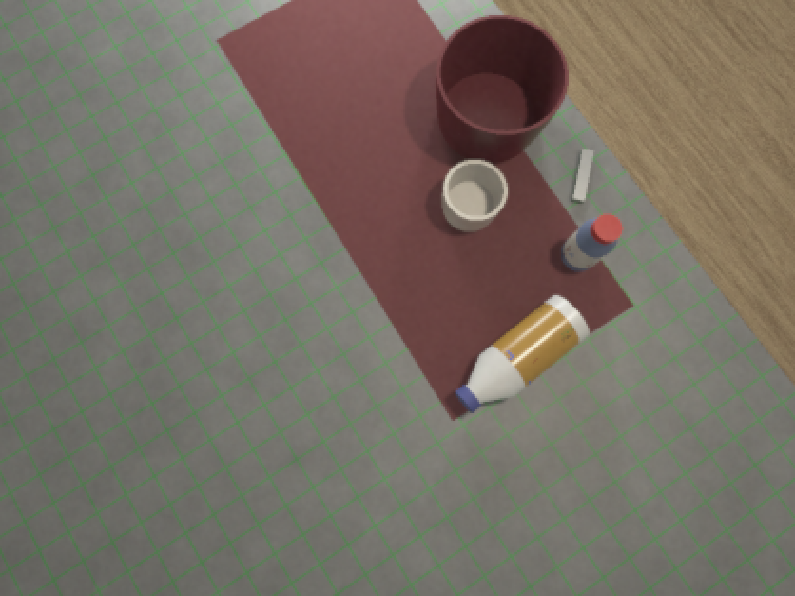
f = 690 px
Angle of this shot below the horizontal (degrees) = 79
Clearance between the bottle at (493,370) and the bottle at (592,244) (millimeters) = 49
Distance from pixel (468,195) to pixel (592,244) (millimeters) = 170
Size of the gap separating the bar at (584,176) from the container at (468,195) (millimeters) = 92
